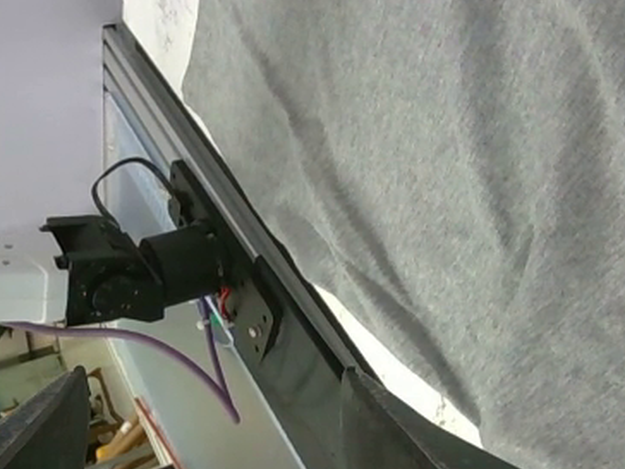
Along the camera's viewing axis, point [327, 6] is 38.4 centimeters out.
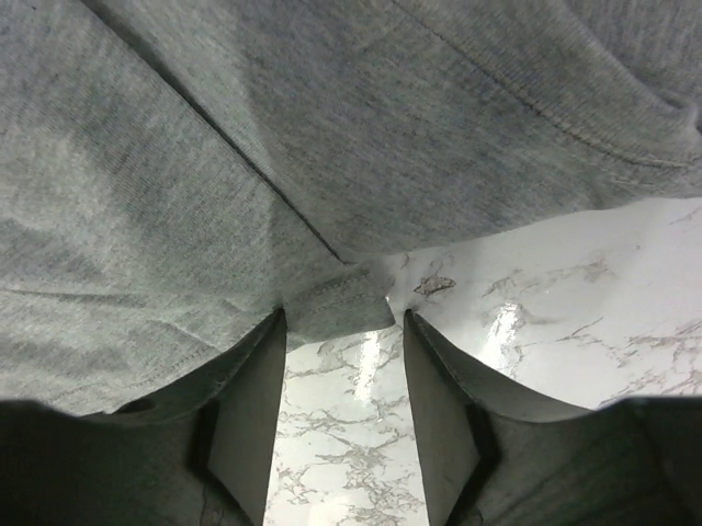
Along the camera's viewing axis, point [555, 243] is 12.9 centimeters out.
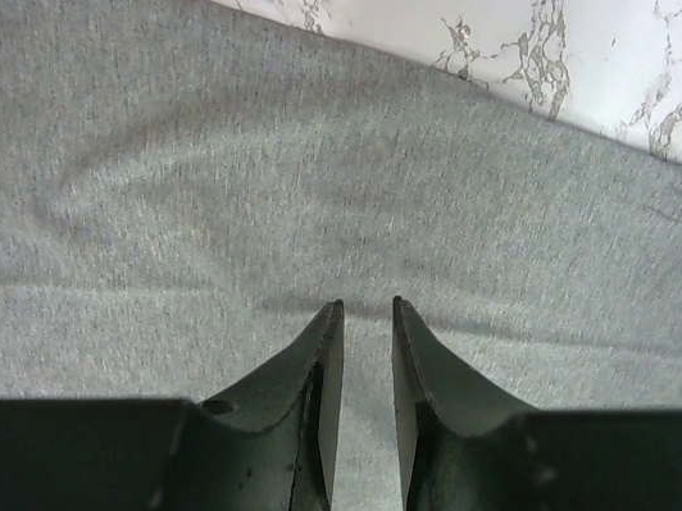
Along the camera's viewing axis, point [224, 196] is 22.7 centimeters out.
